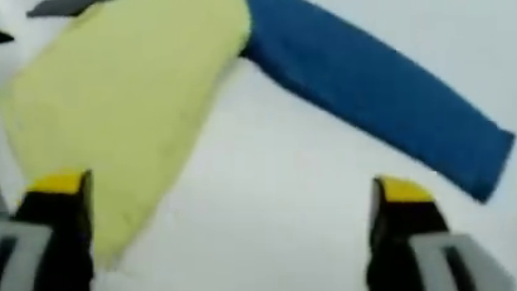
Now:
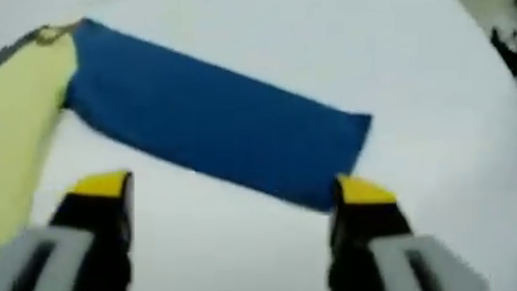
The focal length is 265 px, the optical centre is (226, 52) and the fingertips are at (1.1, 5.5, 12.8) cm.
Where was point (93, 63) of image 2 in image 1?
[273, 18]
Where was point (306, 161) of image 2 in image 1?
[472, 159]
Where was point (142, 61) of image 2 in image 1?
[324, 28]
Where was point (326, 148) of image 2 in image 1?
[481, 152]
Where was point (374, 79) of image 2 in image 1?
[513, 107]
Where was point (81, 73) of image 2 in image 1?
[261, 24]
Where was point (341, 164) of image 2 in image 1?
[492, 167]
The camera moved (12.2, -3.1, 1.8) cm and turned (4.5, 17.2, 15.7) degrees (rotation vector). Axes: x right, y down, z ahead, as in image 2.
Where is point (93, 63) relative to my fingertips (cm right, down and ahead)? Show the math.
Same point in image 1: (273, 18)
Lens distortion: too large to triangulate
Estimated depth ≈ 31.7 cm
Right of the camera ≈ -17.5 cm
Down from the camera ≈ 1.5 cm
From the fingertips = (right, down, depth) - fingertips = (-17.5, 1.5, 31.7) - (1.1, 5.5, 12.8) = (-18.6, -4.0, 18.9) cm
Between the fingers? no
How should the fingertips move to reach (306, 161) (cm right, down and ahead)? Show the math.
Same point in image 1: (472, 159)
Lens distortion: too large to triangulate
Estimated depth ≈ 17.6 cm
Right of the camera ≈ 5.9 cm
Down from the camera ≈ 8.1 cm
From the fingertips = (right, down, depth) - fingertips = (5.9, 8.1, 17.6) - (1.1, 5.5, 12.8) = (4.8, 2.6, 4.8) cm
Between the fingers? no
